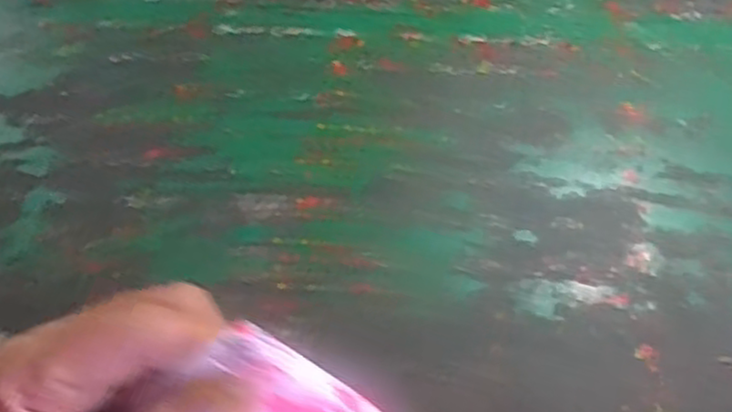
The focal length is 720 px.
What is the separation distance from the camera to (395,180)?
0.764 metres

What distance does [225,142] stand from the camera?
82.2cm

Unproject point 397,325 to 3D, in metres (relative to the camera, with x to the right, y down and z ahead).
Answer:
(0.031, 0.110, 0.675)

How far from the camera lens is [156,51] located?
0.923 metres

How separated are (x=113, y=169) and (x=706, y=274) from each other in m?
0.627

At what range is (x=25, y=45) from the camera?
0.930 m

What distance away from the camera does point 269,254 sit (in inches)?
29.42

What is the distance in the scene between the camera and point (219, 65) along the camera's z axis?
2.947 ft

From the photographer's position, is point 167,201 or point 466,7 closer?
point 167,201

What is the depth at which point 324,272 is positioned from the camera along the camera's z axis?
0.724 meters

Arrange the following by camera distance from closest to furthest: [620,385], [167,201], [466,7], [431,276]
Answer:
1. [620,385]
2. [431,276]
3. [167,201]
4. [466,7]

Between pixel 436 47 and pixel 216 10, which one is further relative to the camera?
pixel 216 10

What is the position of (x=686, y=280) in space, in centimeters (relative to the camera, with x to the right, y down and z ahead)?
(30.5, 7.2, 65.6)

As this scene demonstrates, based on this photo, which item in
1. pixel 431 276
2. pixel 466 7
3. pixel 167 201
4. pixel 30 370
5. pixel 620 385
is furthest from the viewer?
pixel 466 7

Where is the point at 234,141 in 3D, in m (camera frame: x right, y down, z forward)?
(-0.143, -0.073, 0.821)

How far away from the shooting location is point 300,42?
2.975 feet

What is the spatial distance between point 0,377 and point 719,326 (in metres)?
0.579

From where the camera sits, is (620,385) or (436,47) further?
(436,47)

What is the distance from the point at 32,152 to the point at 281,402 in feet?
2.298

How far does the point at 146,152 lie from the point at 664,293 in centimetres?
56.3

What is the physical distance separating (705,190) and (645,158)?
0.231 feet

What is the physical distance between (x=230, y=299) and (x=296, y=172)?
0.503 feet

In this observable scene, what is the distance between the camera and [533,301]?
2.206ft
